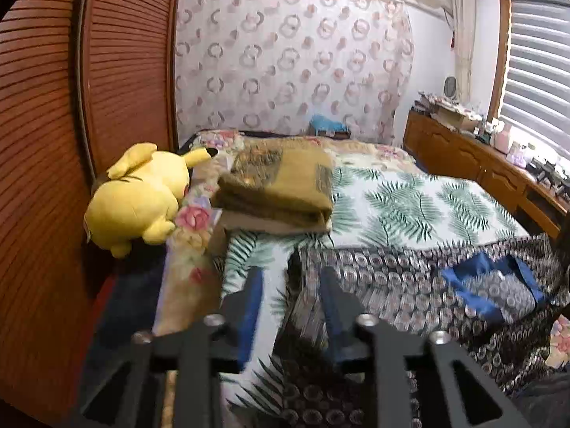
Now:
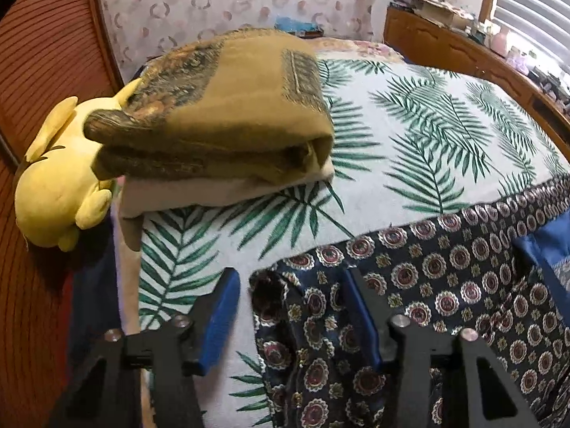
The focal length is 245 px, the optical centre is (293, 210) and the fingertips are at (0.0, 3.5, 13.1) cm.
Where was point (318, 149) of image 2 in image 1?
[325, 215]
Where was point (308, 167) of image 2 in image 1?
[319, 222]
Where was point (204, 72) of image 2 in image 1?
[273, 167]
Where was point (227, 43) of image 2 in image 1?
[285, 152]
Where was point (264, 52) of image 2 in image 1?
[305, 163]
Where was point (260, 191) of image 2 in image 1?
[295, 230]
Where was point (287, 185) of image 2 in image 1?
[308, 230]
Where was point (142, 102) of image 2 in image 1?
[241, 175]
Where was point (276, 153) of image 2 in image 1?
[306, 213]
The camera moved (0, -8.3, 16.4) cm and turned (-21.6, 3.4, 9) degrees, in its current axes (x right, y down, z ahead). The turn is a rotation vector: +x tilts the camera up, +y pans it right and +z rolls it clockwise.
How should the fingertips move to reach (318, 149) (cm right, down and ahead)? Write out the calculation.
In image 1: (325, 215)
Lens distortion: small
Corrected for the turn = (325, 215) rotated by (21.6, -3.4, -9) degrees = (305, 115)
Parallax in y = 115 - 149 = -34 px
Pixels from centre = 115 - 210 = -95 px
Depth = (focal length · move down - pixels from centre · move ahead) / parallax = (245 · (-8.3) - (-95) · 16.4) / (-34) = (-2033.5 - (-1558)) / (-34) = -475.5 / (-34) = 14.0 cm
Right of the camera ≈ 1.5 cm
Down from the camera ≈ -3.7 cm
From the fingertips = (right, down, depth) - fingertips = (1.5, -3.7, 14.0) - (0.0, 3.5, 13.1) = (1.5, -7.2, 0.9) cm
If I closed now, would that point be between the fingertips? no
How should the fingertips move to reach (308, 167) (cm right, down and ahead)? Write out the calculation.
In image 1: (319, 222)
Lens distortion: small
Corrected for the turn = (319, 222) rotated by (21.6, -3.4, -9) degrees = (299, 124)
Parallax in y = 124 - 167 = -43 px
Pixels from centre = 124 - 210 = -86 px
Depth = (focal length · move down - pixels from centre · move ahead) / parallax = (245 · (-8.3) - (-86) · 16.4) / (-43) = (-2033.5 - (-1410.4)) / (-43) = -623.1 / (-43) = 14.5 cm
Right of the camera = (x - centre x) · depth / focal length = (308 - 293) · 14.5 / 245 = 0.9 cm
Down from the camera = (y - centre y) · depth / focal length = (167 - 210) · 14.5 / 245 = -2.5 cm
From the fingertips = (right, down, depth) - fingertips = (0.9, -2.5, 14.5) - (0.0, 3.5, 13.1) = (0.9, -6.0, 1.4) cm
If I closed now, would that point be between the fingertips? no
